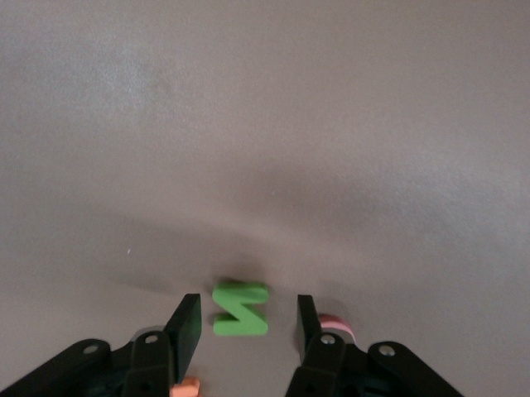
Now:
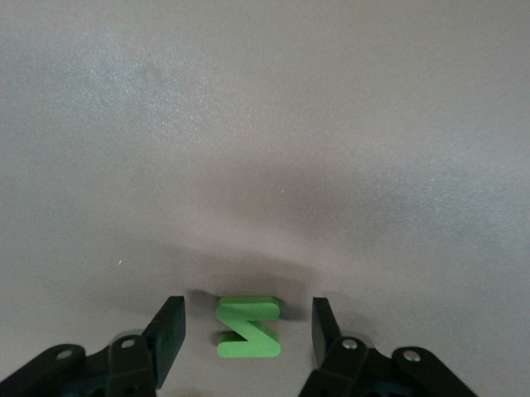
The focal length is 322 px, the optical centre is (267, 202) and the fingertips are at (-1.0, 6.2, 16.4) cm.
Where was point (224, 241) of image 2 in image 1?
[221, 235]
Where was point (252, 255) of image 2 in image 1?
[246, 247]
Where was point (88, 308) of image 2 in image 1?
[100, 290]
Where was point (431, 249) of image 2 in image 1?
[397, 245]
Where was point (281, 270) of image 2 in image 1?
[270, 260]
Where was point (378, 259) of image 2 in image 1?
[353, 252]
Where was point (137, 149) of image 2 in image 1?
[147, 152]
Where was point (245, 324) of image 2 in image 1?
[238, 306]
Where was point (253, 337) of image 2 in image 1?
[245, 317]
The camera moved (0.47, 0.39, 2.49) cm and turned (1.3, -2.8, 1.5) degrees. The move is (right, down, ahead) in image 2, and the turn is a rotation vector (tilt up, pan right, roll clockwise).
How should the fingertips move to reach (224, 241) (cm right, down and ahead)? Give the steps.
In image 1: (221, 235)
Lens distortion: small
Corrected for the turn = (221, 235) rotated by (-1.3, 2.8, -1.5) degrees = (238, 243)
Disparity in x = 238 − 224 = 14 px
Pixels from centre = 238 − 267 = -29 px
Depth = (focal length × move right − pixels from centre × move ahead) / disparity = (322 × 0.47 − (-29) × 2.49) / 14 = (151.34 − (-72.21)) / 14 = 223.55 / 14 = 16.0 cm
Right of the camera = (x − centre x) × depth / focal length = (224 − 267) × 16.0 / 322 = -2.1 cm
Down from the camera = (y − centre y) × depth / focal length = (241 − 202) × 16.0 / 322 = 1.9 cm
Offset = (right, down, depth) − fingertips = (-2.1, 1.9, 16.0) − (-1.0, 6.2, 16.4) = (-1.1, -4.3, -0.4) cm
Between the fingers? no
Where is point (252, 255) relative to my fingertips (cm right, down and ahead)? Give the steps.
In image 1: (246, 247)
Lens distortion: small, but the parallax is too slight for a reliable depth
Depth by eye ≈ 16.0 cm
Right of the camera = (x − centre x) × depth / focal length = (252 − 267) × 16.0 / 322 = -0.7 cm
Down from the camera = (y − centre y) × depth / focal length = (255 − 202) × 16.0 / 322 = 2.6 cm
Offset = (right, down, depth) − fingertips = (-0.7, 2.6, 16.0) − (-1.0, 6.2, 16.4) = (0.3, -3.6, -0.4) cm
Between the fingers? no
